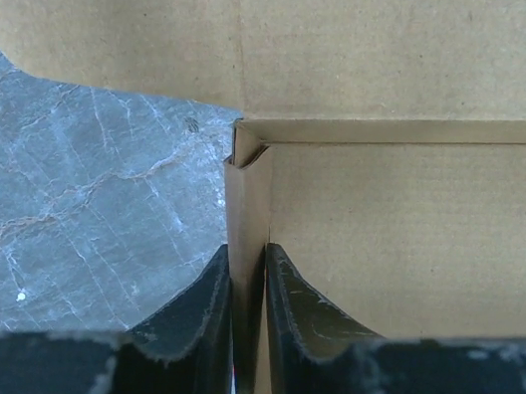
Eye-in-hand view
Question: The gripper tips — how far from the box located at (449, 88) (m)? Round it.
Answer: 0.08

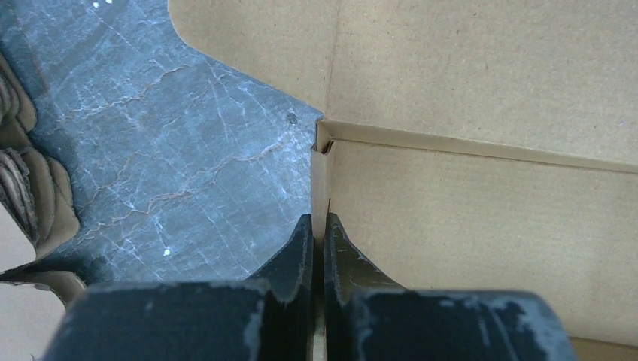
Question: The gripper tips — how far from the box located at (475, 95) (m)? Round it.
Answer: 0.09

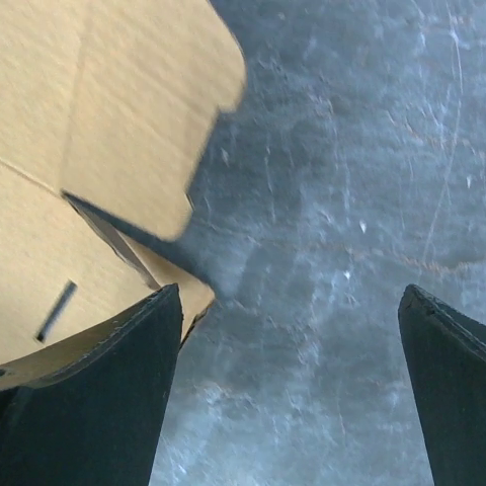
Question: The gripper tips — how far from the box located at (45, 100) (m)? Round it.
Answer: 0.09

